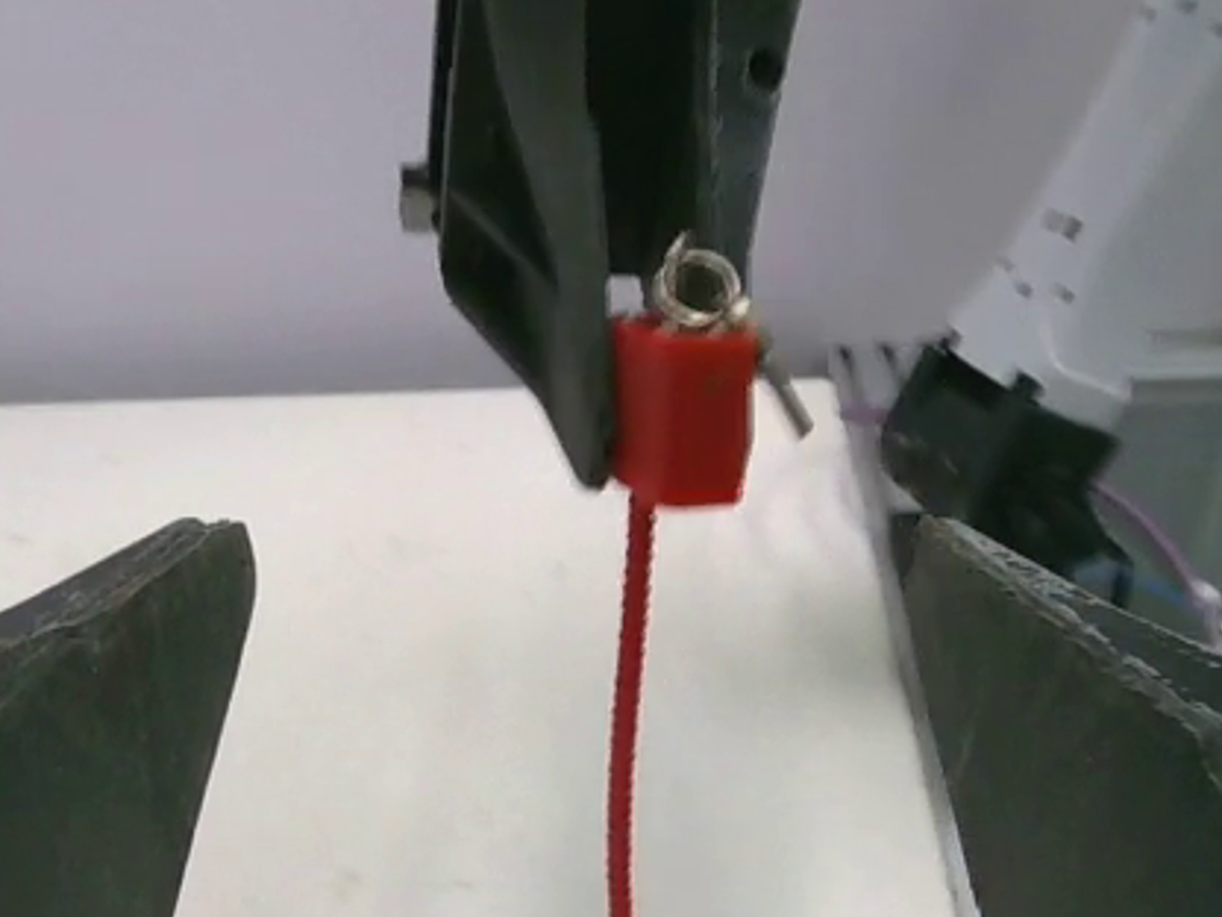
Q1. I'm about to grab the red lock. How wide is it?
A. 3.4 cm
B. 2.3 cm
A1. B

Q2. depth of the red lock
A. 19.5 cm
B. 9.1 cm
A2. A

